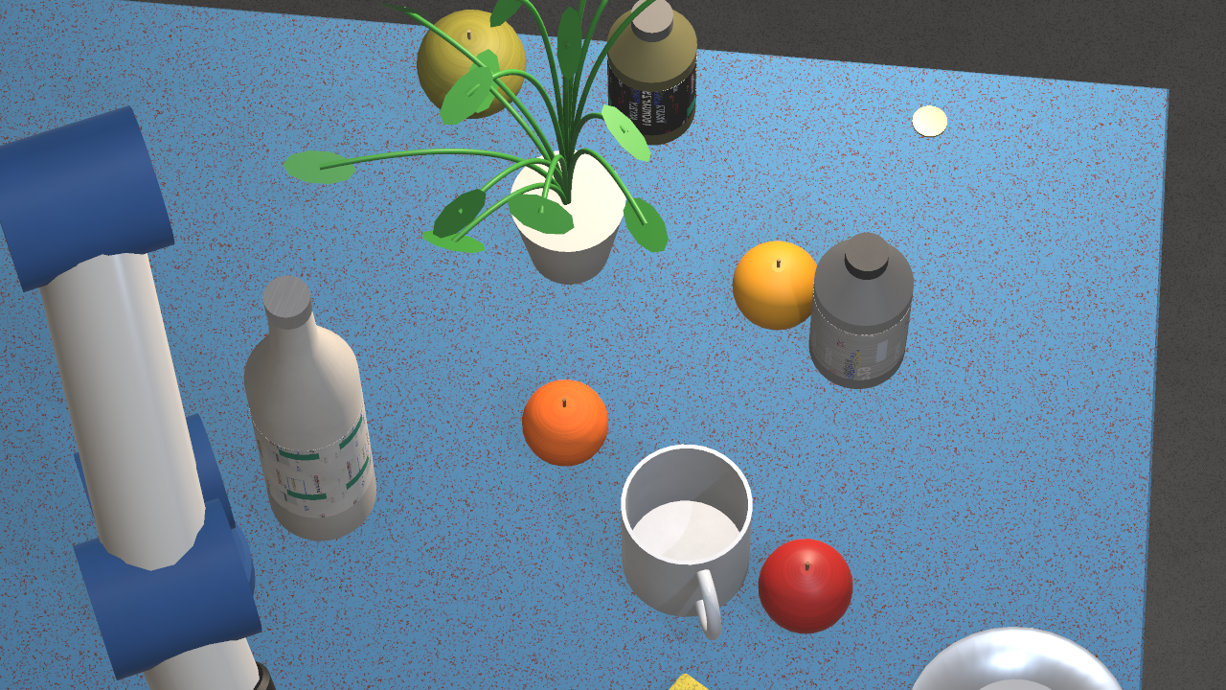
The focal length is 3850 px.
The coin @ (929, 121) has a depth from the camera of 9.3 feet.
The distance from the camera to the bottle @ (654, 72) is 9.0 feet.
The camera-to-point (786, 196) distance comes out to 9.2 feet.
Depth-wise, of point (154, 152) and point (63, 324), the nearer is point (63, 324).
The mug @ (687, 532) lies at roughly 8.8 feet from the camera.
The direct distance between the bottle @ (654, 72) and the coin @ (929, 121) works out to 0.7 feet.
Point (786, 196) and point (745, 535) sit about 1.0 feet from each other.
